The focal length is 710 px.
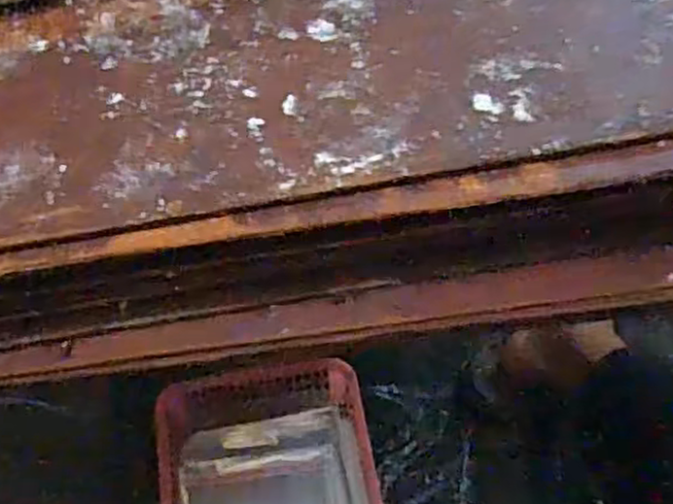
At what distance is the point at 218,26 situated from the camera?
39.8 centimetres

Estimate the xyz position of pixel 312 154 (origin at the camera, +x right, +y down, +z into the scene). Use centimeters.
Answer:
(-1.2, -4.7, 34.4)

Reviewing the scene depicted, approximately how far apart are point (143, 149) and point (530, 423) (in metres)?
0.534

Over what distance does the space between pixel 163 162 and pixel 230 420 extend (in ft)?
1.307

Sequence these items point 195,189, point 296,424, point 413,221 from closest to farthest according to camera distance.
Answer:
point 195,189
point 413,221
point 296,424

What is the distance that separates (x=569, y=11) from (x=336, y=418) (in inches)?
16.96

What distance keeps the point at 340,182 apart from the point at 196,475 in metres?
0.420

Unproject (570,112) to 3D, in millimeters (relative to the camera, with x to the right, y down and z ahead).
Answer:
(114, -69, 361)

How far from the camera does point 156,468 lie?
0.650 m

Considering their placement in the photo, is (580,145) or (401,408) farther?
(401,408)

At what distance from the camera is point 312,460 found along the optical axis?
0.677 metres

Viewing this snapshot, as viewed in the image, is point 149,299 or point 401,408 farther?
point 401,408

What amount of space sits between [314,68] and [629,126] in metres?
0.159

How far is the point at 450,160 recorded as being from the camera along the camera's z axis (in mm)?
346

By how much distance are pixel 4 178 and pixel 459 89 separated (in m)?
0.232

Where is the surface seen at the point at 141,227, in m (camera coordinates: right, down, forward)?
(-0.090, -0.011, 0.321)

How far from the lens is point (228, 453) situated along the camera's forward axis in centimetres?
67.1

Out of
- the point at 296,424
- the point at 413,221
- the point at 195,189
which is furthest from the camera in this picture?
the point at 296,424

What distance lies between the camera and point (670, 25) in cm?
39.7

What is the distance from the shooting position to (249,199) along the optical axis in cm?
33.0

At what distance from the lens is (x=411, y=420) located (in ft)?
2.458

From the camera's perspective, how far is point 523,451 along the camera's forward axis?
732 millimetres
